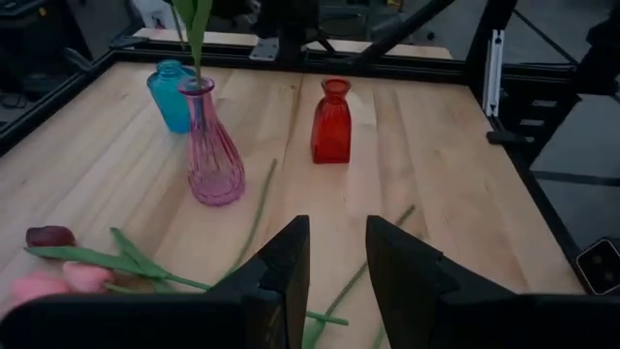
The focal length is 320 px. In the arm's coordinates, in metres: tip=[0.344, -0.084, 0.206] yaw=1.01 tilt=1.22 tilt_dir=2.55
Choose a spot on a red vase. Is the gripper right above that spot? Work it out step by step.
Red vase: pixel (330, 143)
Spot straight below the gripper: below the picture
Gap right in the picture ~ 0.025 m
Gap up in the picture ~ 0.281 m
Picture right, in the arm's axes = (cos(yaw), sin(yaw)) = (cos(1.01), sin(1.01)) = (0.532, 0.847)
Picture up, in the arm's axes = (-sin(yaw), cos(yaw)) = (-0.847, 0.532)
Move = gap right * picture right + gap up * picture up = 0.025 * (0.532, 0.847) + 0.281 * (-0.847, 0.532) = (-0.225, 0.171) m
New position = tip + move = (0.344, -0.084) + (-0.225, 0.171) = (0.119, 0.087) m
Length of the move = sqrt((-0.225)**2 + 0.171**2) = 0.283 m
Lined up (within 0.02 m)? 0.283 >= 0.02, so no
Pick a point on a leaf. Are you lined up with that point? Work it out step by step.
Leaf: pixel (130, 251)
Spot straight below the gripper: below the picture
Gap right in the picture ~ -0.187 m
Gap up in the picture ~ 0.126 m
Picture right, in the arm's axes = (cos(yaw), sin(yaw)) = (cos(1.01), sin(1.01)) = (0.532, 0.847)
Picture up, in the arm's axes = (-sin(yaw), cos(yaw)) = (-0.847, 0.532)
Move = gap right * picture right + gap up * picture up = -0.187 * (0.532, 0.847) + 0.126 * (-0.847, 0.532) = (-0.206, -0.091) m
New position = tip + move = (0.344, -0.084) + (-0.206, -0.091) = (0.138, -0.175) m
Length of the move = sqrt((-0.206)**2 + (-0.091)**2) = 0.225 m
Lined up (within 0.02 m)? 0.225 >= 0.02, so no
